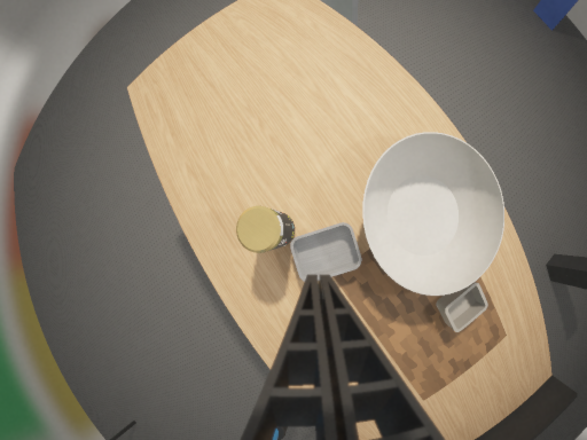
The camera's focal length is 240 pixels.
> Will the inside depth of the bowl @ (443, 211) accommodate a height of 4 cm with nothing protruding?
Yep.
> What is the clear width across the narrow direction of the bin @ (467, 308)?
About 5 cm.
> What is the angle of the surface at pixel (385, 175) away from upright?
About 38 deg.
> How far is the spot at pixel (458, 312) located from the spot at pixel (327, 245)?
About 30 cm.
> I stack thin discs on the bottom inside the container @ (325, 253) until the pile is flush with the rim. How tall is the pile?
About 3 cm.
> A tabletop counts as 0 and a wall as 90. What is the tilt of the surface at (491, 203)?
About 67 deg.
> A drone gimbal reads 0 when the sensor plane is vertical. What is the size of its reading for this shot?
About 80 deg.
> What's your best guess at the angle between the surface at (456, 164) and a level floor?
About 54 deg.
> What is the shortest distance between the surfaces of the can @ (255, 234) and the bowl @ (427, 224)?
About 11 cm.
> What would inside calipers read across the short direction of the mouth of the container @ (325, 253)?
About 7 cm.
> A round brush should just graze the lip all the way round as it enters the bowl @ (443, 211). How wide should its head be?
About 25 cm.
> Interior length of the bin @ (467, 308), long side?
About 7 cm.
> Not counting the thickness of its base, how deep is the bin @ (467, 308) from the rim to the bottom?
About 4 cm.
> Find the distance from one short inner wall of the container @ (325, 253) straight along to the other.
About 10 cm.
